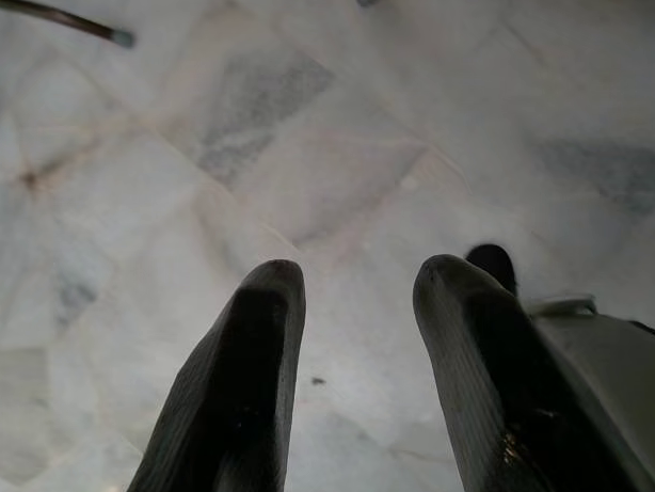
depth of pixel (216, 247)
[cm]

73

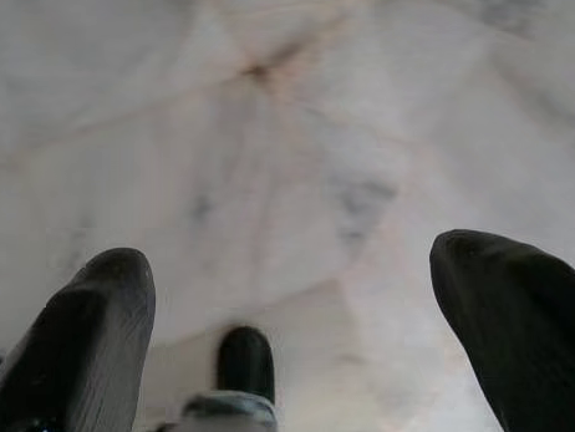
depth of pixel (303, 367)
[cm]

66

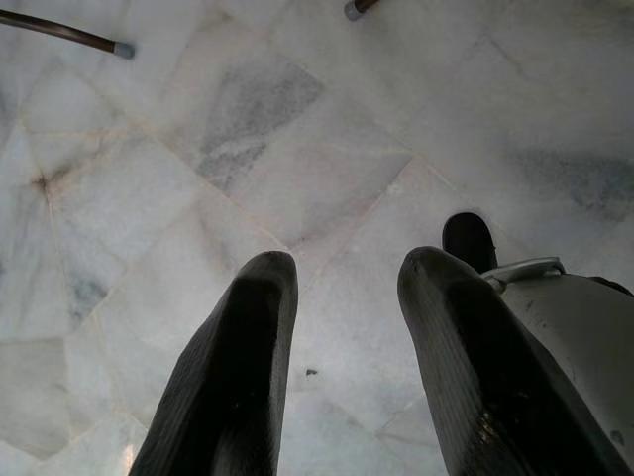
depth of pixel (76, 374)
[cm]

83

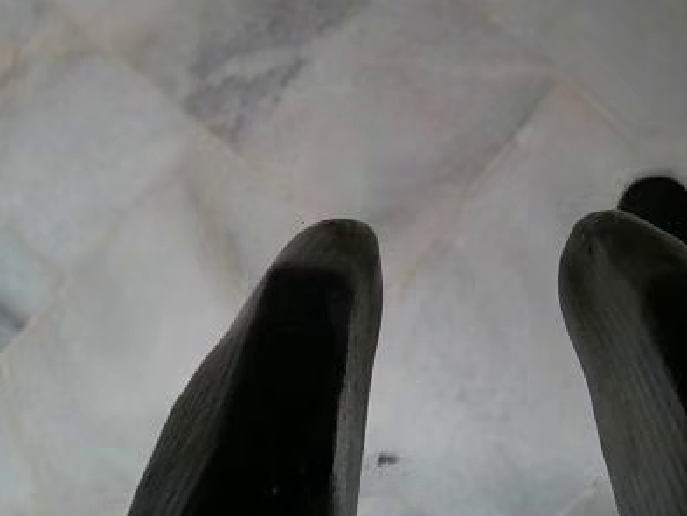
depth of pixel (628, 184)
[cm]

61

